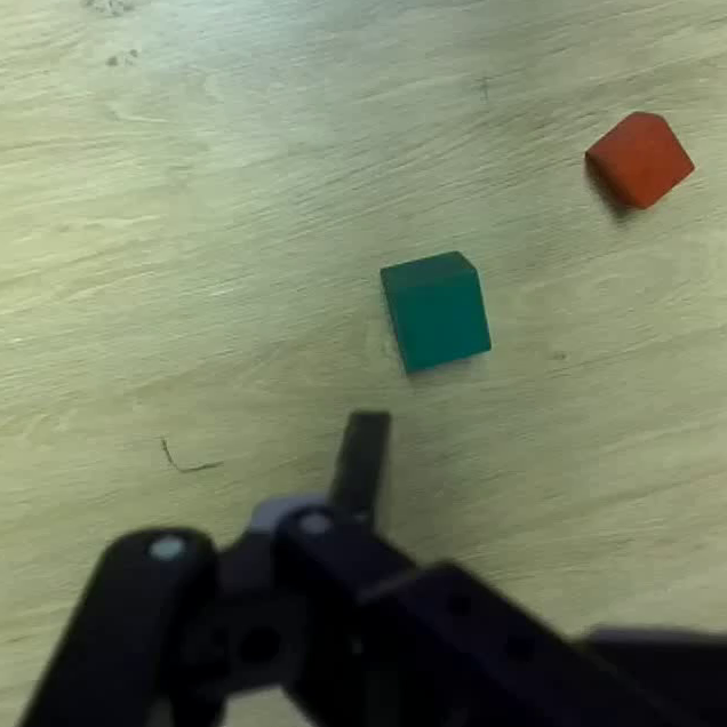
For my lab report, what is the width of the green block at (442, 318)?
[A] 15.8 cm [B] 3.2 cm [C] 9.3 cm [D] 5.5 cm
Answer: D
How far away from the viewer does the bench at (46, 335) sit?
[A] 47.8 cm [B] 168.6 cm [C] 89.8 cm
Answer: A
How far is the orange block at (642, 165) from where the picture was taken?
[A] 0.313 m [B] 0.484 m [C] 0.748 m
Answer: B
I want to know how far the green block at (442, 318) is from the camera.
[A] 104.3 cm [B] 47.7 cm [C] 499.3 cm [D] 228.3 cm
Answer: B
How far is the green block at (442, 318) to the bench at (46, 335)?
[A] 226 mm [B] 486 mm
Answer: A
